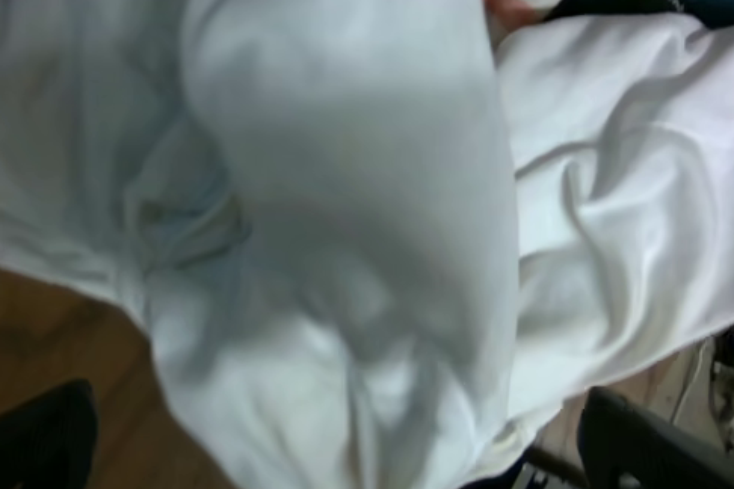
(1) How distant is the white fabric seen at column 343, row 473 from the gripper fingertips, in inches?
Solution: about 2.6 in
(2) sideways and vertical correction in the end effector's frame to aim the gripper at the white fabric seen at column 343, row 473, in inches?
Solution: 0.1 in to the right, then 2.2 in down
